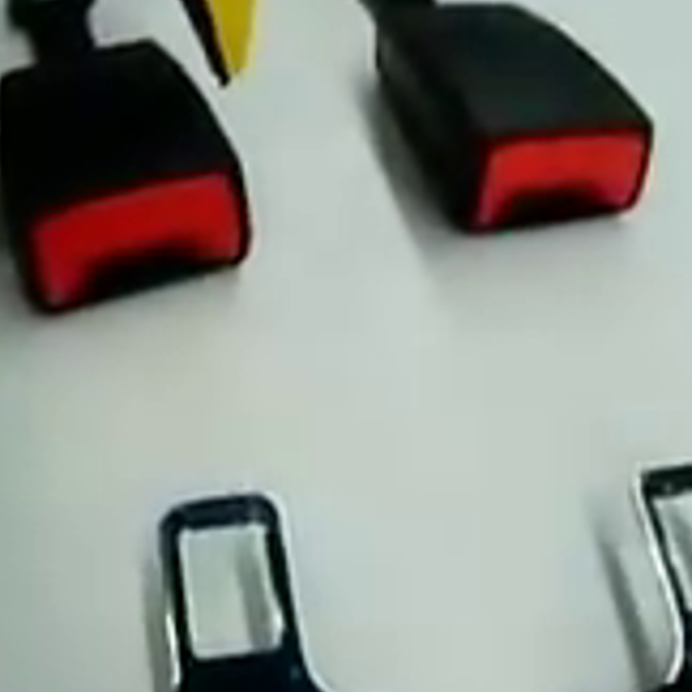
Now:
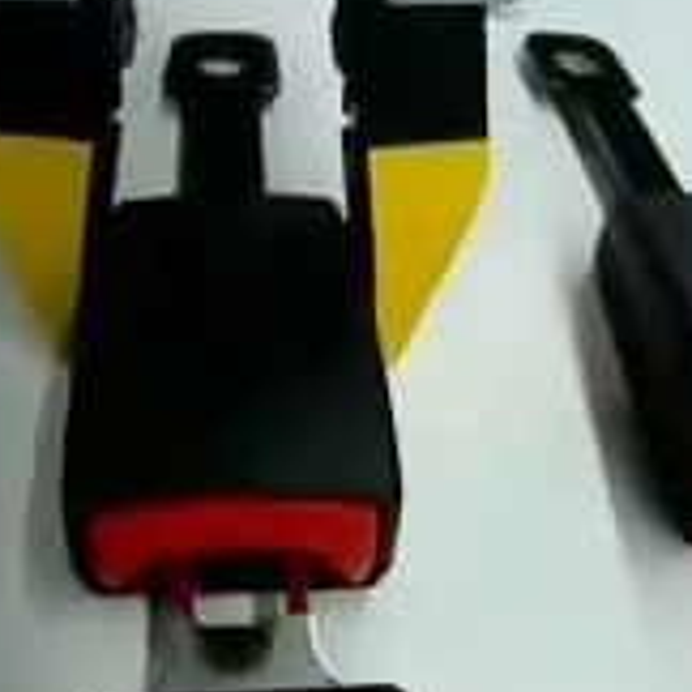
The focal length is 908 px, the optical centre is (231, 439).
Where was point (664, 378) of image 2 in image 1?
[422, 119]
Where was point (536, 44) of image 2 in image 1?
out of view
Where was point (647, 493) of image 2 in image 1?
[433, 213]
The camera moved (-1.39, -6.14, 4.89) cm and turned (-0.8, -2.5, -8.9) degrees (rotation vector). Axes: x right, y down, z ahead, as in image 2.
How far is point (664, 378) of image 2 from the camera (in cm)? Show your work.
Match in image 1: (422, 119)
Lens distortion: too large to triangulate
Depth ≈ 15.9 cm
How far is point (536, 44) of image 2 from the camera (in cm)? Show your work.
Match in image 1: out of view, so can't triangulate
Depth ≈ 23.4 cm
